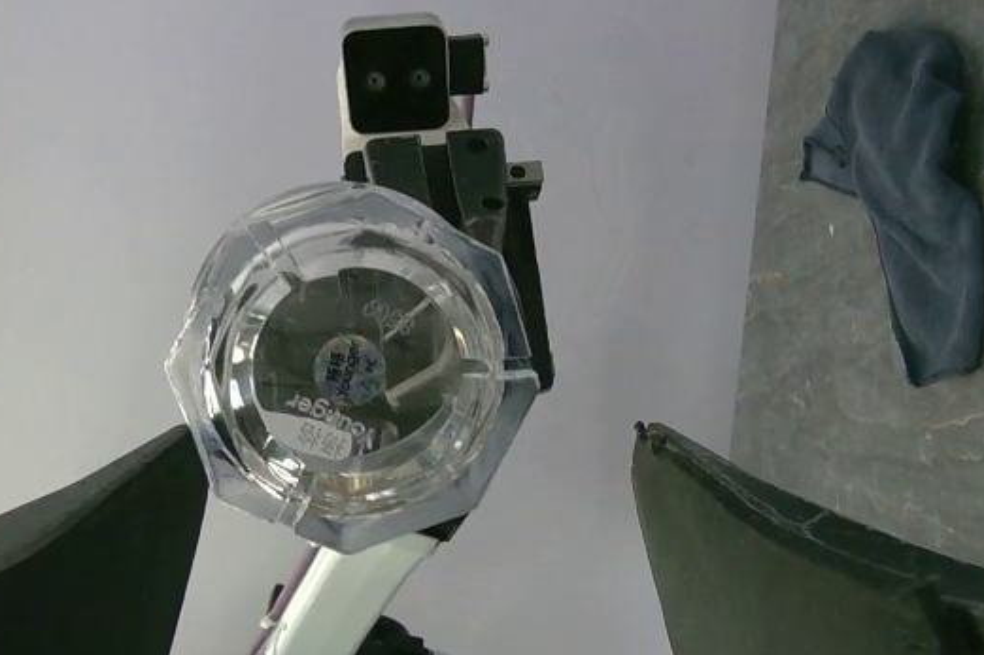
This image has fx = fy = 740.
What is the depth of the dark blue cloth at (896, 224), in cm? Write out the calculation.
Physical size ≈ 23.0 cm
Endpoints: (867, 35), (921, 384)
Size in the image = √((921 − 867)² + (384 − 35)²) = 353 px
Distance = focal length × physical size / size in the image = 740 × 23.0 / 353 = 48.2 cm
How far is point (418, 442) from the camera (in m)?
0.140
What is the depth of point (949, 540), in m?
0.445
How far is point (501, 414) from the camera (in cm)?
13.7
